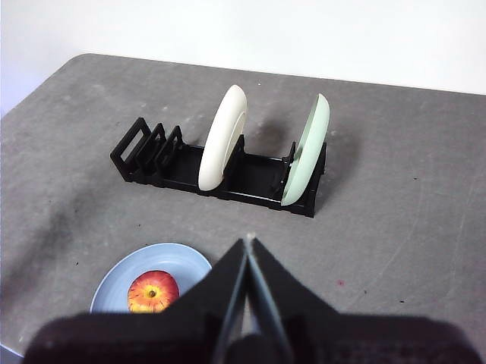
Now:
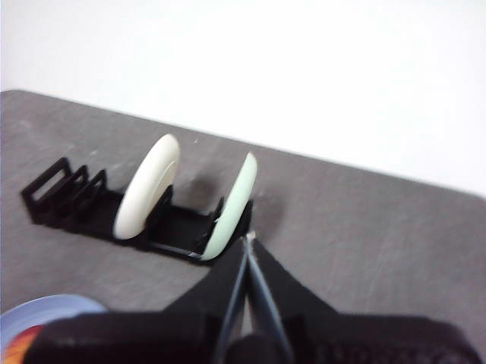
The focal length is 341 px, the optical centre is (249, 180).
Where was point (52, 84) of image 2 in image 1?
[115, 43]
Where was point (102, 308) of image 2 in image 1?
[199, 254]
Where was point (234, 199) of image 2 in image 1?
[308, 146]
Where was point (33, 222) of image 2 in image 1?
[125, 180]
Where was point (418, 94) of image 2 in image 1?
out of view
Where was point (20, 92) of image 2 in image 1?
[88, 55]
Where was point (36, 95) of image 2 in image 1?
[102, 56]
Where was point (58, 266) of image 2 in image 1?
[154, 218]
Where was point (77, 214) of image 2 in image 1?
[161, 171]
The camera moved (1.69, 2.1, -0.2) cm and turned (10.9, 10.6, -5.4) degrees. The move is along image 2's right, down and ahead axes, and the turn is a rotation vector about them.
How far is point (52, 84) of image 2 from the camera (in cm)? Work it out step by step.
Same point in image 1: (115, 43)
Lens distortion: small
Without the rotation = (115, 43) rotated by (-10.9, -10.6, 5.4) degrees = (58, 90)
Disparity in x = 58 - 52 = 6 px, too small to triangulate
Depth by eye ≈ 99.1 cm
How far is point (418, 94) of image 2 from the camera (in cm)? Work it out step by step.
Same point in image 1: out of view, so can't triangulate
Depth by eye ≈ 74.3 cm
